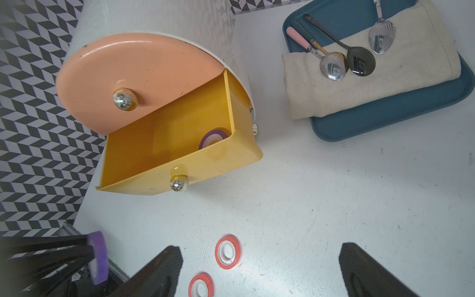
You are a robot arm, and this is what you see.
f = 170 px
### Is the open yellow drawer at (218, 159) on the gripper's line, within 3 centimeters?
No.

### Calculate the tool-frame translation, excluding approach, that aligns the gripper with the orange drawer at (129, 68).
12.6 centimeters to the left, 8.5 centimeters up.

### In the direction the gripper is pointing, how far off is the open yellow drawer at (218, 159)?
About 11.2 centimeters.

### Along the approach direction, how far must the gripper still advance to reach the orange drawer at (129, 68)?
About 12.2 centimeters.

